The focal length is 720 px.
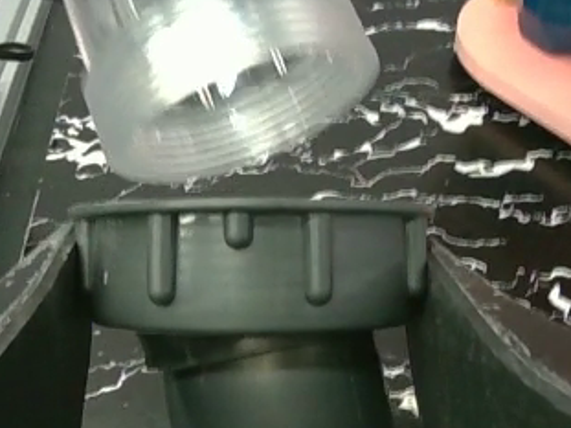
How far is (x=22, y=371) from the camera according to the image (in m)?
0.085

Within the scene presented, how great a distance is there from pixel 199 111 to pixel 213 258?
0.033m

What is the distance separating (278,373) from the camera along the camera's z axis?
11.3cm

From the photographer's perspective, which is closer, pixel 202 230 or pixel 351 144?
pixel 202 230

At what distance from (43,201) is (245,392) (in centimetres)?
37.8

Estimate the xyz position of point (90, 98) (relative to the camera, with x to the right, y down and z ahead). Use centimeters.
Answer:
(-3.8, -2.3, 13.9)

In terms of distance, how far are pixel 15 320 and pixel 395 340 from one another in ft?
0.160

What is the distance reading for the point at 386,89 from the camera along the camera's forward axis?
53.8cm

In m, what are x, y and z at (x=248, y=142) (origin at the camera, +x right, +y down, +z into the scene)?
(-0.007, -0.013, 0.132)

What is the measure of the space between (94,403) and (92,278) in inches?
1.58

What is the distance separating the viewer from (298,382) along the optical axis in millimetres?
114

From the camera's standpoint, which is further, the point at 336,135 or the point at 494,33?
the point at 494,33

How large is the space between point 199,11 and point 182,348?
0.056 meters

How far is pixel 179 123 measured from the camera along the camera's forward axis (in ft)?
0.425

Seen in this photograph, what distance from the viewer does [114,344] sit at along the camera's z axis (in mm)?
93

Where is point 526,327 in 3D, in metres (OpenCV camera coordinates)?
(0.031, 0.014, 0.094)

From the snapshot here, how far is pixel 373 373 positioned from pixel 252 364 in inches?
0.73

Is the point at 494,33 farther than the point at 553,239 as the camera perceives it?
Yes

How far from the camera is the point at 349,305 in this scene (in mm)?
109

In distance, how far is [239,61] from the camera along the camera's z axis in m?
0.119

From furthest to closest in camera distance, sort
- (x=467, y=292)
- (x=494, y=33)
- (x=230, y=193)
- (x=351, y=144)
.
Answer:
(x=494, y=33), (x=351, y=144), (x=230, y=193), (x=467, y=292)

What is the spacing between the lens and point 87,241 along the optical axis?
0.396ft

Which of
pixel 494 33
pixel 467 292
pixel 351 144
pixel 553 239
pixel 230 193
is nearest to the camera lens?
pixel 467 292
